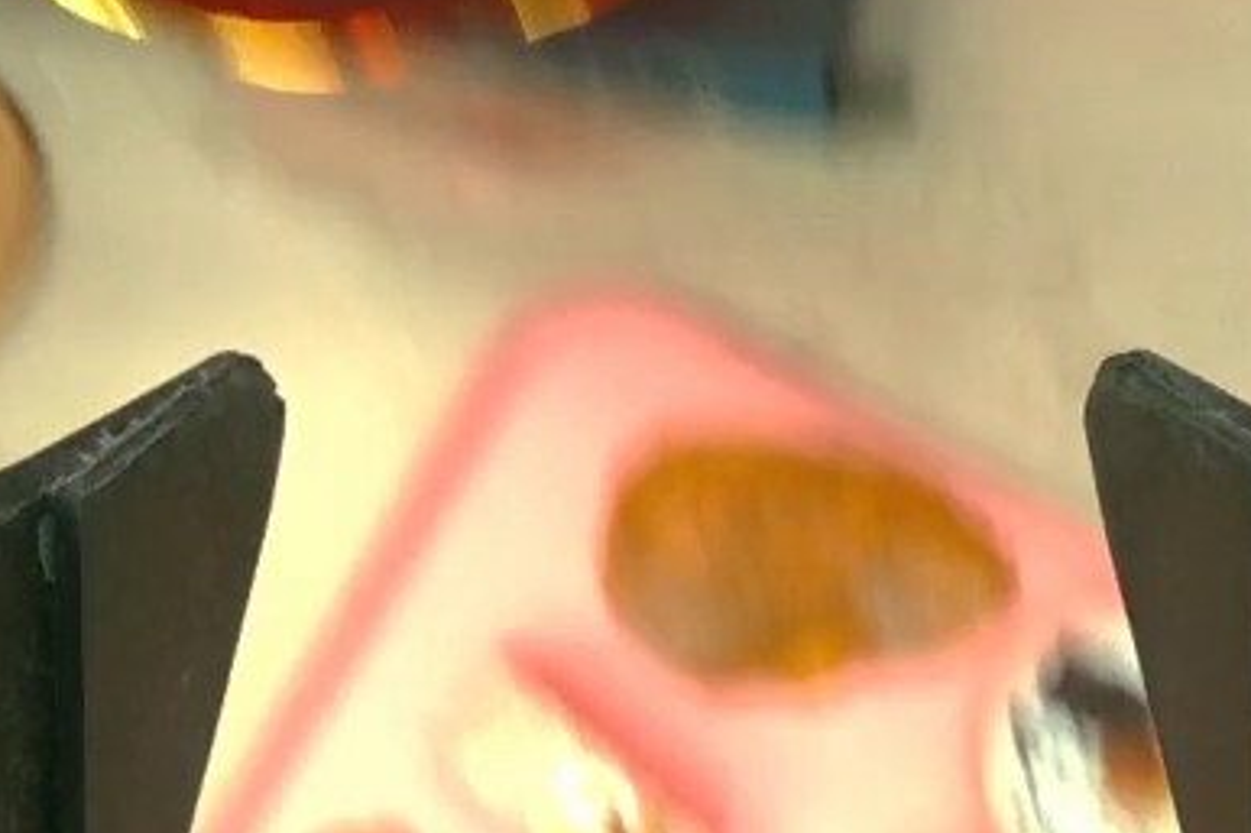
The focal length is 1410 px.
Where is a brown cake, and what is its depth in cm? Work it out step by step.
Pixel: (798, 568)
Opposite edges: (604, 562), (1006, 562)
Size in pixels = 1006 - 604 = 402 px
Real size ≈ 9.8 cm
Distance from the camera = focal length * real size / size in pixels = 1410 * 9.8 / 402 = 34.4 cm
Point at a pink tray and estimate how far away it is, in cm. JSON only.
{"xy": [828, 789], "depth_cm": 33.5}
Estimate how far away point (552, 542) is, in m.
0.354
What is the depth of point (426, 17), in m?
0.313
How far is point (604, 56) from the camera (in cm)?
34.8
